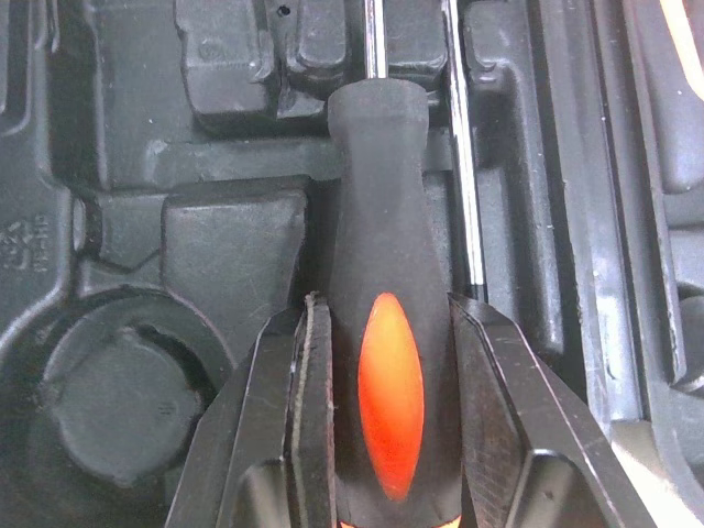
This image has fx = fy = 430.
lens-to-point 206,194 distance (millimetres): 100
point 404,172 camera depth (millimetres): 86
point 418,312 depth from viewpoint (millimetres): 82
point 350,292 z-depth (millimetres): 84
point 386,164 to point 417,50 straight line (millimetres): 39
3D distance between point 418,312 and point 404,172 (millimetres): 28
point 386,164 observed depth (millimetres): 86
